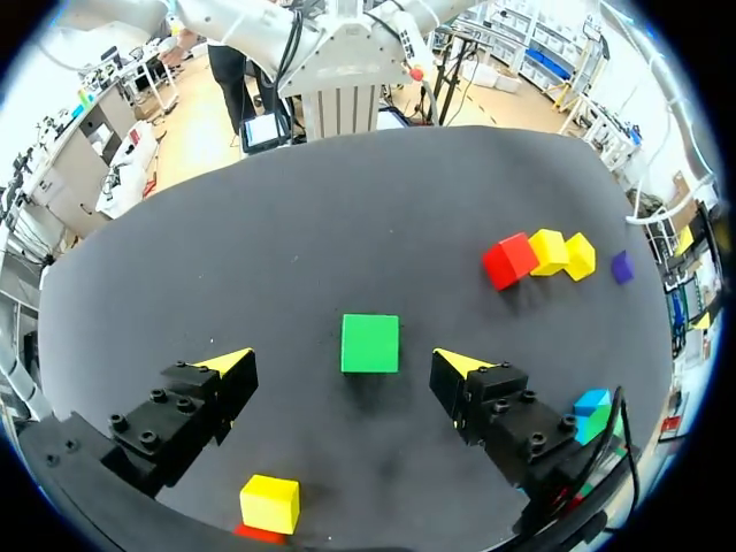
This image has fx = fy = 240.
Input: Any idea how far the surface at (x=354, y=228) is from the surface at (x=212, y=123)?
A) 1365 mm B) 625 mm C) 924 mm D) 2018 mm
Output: D
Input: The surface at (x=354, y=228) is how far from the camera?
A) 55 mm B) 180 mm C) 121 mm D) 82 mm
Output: B
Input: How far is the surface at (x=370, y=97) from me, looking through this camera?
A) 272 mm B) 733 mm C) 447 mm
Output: C
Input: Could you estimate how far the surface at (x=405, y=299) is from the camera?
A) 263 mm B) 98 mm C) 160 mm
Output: C
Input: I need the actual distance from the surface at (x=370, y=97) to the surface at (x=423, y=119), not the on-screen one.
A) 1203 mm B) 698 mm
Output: A
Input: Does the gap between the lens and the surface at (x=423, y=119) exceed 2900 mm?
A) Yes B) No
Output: B
